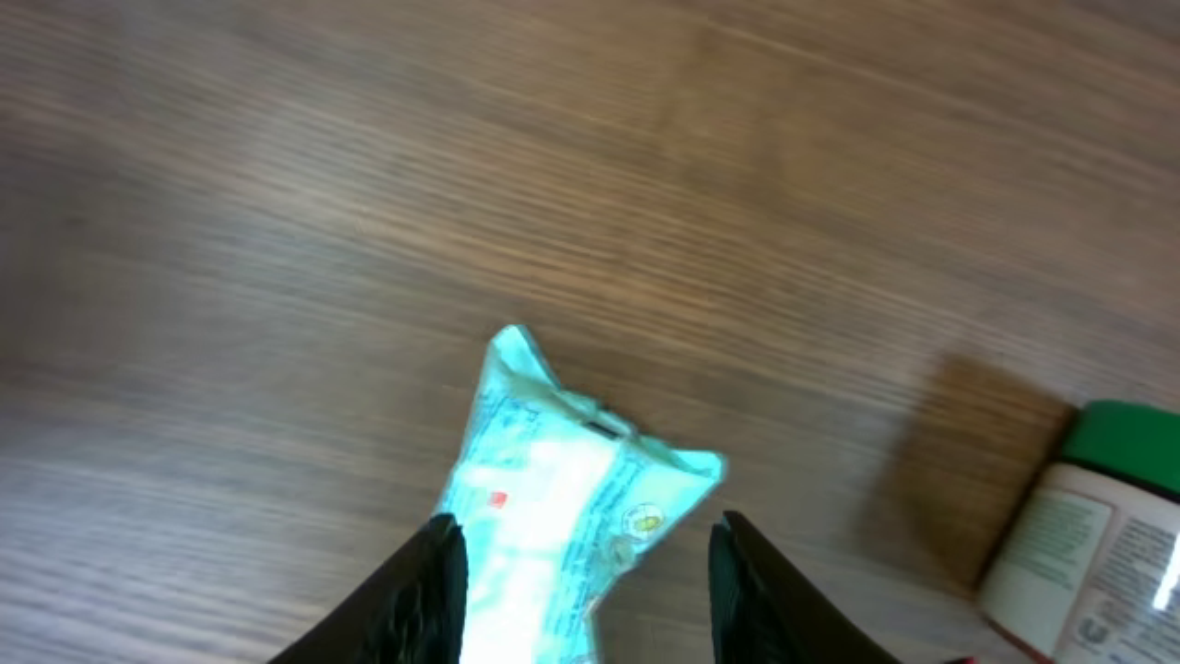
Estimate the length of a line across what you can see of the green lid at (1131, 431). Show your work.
Physical span ~ 2.3 cm
Edges: (1119, 475), (1140, 404)
Apparent span = sqrt((1140 - 1119)**2 + (475 - 404)**2) = 74 px
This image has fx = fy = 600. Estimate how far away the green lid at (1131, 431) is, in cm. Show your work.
Depth = focal length * physical span / apparent span = 600 * 2.3 / 74 = 18.6 cm
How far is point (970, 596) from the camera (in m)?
0.22
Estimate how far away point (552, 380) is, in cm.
19.5
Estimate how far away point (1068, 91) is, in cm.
20.9
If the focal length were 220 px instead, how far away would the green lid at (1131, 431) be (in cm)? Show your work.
Depth = focal length * physical span / apparent span = 220 * 2.3 / 74 = 6.8 cm
